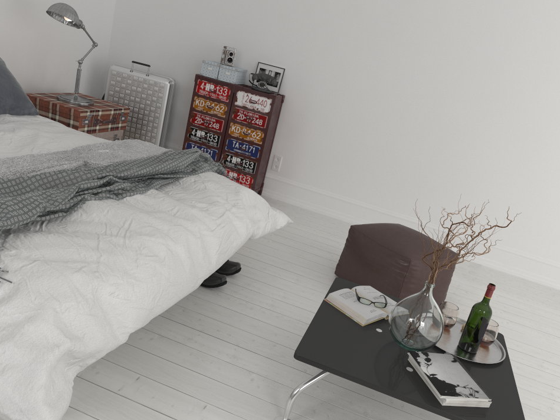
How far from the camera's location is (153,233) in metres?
2.06

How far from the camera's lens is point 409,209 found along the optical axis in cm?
453

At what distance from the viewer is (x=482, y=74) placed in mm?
4138

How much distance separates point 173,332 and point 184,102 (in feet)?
9.93

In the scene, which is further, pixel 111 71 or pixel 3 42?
pixel 111 71

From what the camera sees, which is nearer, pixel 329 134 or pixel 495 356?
pixel 495 356

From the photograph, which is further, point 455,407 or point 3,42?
point 3,42

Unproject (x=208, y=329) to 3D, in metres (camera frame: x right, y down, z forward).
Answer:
(-0.34, 0.56, 2.46)

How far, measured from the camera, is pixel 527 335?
3.28m

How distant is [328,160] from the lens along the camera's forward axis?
15.2ft

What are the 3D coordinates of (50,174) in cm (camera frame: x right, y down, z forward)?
(-94, -14, 215)

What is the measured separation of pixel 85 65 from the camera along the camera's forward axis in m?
4.77

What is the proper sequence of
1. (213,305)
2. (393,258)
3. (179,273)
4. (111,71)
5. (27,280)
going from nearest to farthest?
(27,280)
(179,273)
(213,305)
(393,258)
(111,71)

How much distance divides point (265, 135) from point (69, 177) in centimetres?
244

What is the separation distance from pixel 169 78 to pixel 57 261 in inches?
132

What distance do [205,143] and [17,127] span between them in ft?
6.35

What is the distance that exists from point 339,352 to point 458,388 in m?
0.42

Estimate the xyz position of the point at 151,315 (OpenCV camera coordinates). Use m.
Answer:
(-0.46, 0.37, 1.86)

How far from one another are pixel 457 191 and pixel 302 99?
1538 millimetres

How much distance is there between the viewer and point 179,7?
4.73m

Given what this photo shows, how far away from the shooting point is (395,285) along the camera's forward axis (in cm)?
305

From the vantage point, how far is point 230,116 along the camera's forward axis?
4.52 meters

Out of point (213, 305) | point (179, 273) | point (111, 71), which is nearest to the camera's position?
point (179, 273)
